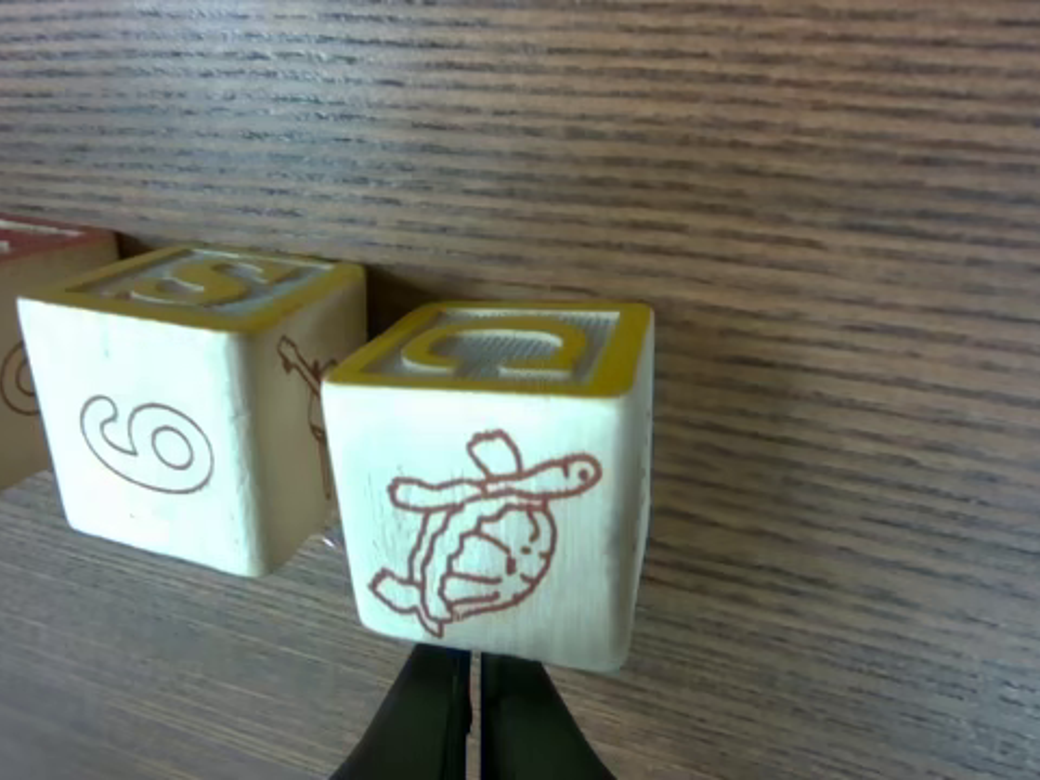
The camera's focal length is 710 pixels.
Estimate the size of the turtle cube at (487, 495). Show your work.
Physical size: about 4.0 cm
Edge pixels: (487, 304), (487, 651)
Size in pixels = 651 - 304 = 347 px
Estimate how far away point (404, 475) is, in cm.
6.9
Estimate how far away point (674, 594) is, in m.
0.098
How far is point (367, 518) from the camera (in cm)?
7.2
